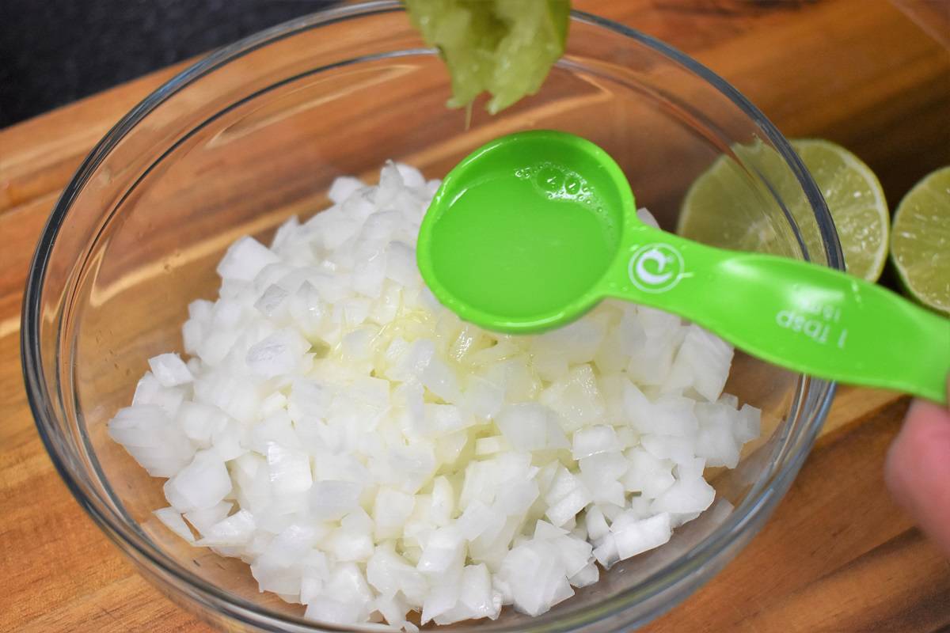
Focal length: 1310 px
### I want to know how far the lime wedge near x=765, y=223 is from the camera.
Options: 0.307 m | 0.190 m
0.307 m

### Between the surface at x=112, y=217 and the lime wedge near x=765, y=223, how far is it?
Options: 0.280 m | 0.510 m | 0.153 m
0.153 m

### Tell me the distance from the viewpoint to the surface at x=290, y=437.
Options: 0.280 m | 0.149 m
0.280 m

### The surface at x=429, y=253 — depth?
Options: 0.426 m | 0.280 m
0.280 m

